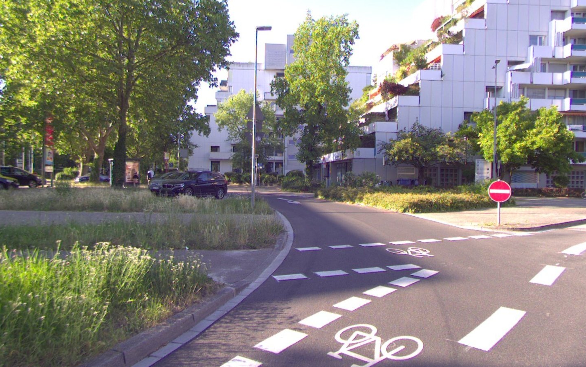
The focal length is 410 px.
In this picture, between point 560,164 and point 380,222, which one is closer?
point 380,222

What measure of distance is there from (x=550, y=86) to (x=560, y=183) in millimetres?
13260

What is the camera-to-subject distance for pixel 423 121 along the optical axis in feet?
145

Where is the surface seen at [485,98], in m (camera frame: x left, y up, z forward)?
(-20.66, 8.74, 44.85)

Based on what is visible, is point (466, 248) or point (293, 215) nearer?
point (466, 248)

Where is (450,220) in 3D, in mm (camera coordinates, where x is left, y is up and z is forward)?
(-4864, -1090, 12946)

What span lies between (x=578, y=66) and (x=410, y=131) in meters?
24.4

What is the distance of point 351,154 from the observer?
146ft

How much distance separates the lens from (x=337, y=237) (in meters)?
9.54

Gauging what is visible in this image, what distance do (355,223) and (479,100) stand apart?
1524 inches

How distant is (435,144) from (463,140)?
3050 millimetres

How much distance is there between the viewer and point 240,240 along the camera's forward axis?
8.20 m

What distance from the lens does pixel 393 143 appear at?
1577 inches

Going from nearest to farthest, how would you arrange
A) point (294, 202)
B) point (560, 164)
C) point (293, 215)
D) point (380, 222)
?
point (380, 222) < point (293, 215) < point (294, 202) < point (560, 164)

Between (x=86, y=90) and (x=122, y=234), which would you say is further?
(x=86, y=90)

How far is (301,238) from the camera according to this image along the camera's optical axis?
9408mm

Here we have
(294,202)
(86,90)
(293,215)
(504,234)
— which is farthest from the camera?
(86,90)

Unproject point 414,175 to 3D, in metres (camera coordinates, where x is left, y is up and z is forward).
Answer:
(-12.99, 0.87, 44.45)

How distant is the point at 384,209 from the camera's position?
1668 centimetres

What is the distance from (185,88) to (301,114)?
1780 centimetres

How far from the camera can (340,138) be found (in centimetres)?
4666

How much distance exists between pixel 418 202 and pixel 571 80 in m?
39.4

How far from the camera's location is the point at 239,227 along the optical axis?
8847mm
